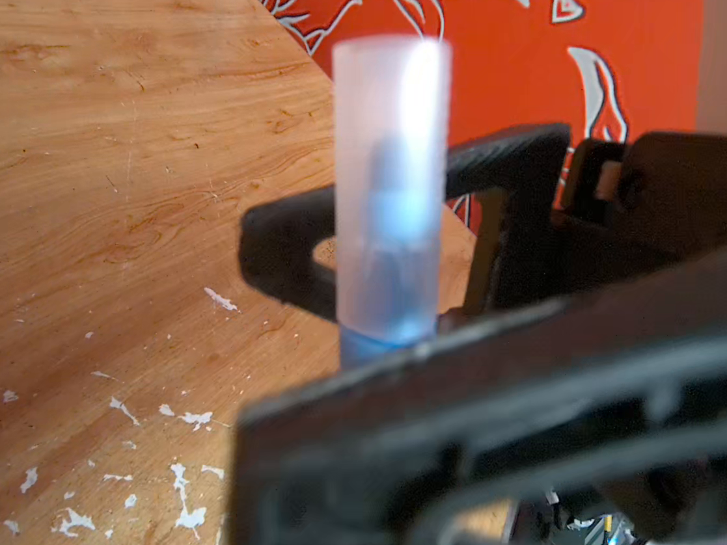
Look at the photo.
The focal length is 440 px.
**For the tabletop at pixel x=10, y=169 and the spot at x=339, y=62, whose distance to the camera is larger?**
The tabletop at pixel x=10, y=169 lies farther out.

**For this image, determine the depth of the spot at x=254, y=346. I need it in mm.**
Somewhere near 340 millimeters.

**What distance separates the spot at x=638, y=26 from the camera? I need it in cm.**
About 51.5 centimeters from the camera.

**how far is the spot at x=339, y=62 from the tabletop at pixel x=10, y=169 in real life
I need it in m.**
It comes to 0.344 meters.

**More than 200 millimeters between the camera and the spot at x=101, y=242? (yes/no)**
yes

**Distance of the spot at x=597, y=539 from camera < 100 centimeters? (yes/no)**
yes

